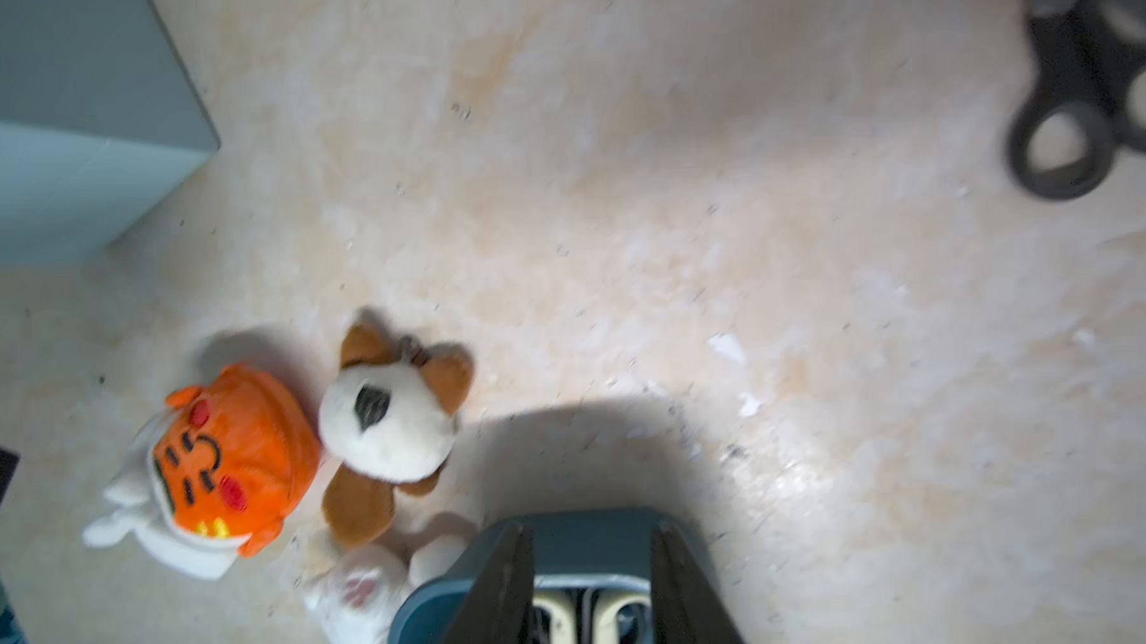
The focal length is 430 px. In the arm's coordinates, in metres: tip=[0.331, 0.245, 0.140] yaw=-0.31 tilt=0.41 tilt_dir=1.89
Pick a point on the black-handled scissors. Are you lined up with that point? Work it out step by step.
Black-handled scissors: at (1060, 33)
Where the gripper would land: (573, 553)
Gap right in the image ≈ 0.154 m
Gap up in the image ≈ 0.138 m
Image right, in the arm's axes = (cos(yaw), sin(yaw)) = (cos(-0.31), sin(-0.31)) = (0.952, -0.305)
Image up, in the arm's axes = (-sin(yaw), cos(yaw)) = (0.305, 0.952)
Move = gap right · image right + gap up · image up = 0.154 · (0.952, -0.305) + 0.138 · (0.305, 0.952) = (0.189, 0.084) m
Goal = tip + move = (0.331, 0.245) + (0.189, 0.084) = (0.520, 0.329) m
Length of the move = √(0.189² + 0.084²) = 0.207 m
Lined up (within 0.02 m)? 0.207 ≥ 0.02, so no
